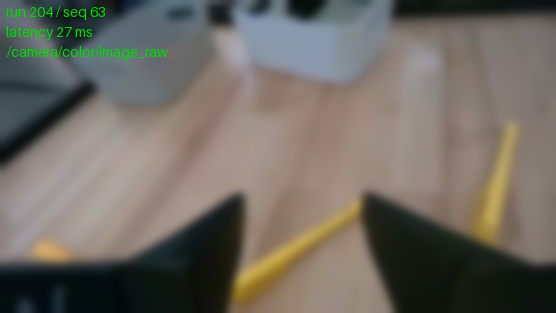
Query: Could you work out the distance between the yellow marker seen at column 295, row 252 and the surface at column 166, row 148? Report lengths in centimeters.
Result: 21.4
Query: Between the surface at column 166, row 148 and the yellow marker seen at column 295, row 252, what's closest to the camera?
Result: yellow marker seen at column 295, row 252
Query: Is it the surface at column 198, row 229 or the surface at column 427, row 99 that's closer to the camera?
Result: surface at column 198, row 229
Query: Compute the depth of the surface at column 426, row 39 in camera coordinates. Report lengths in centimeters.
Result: 40.6
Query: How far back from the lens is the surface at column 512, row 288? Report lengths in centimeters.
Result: 4.5
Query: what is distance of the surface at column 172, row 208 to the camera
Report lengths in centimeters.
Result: 27.4
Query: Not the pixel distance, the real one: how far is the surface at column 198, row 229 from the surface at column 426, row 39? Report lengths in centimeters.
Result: 45.0
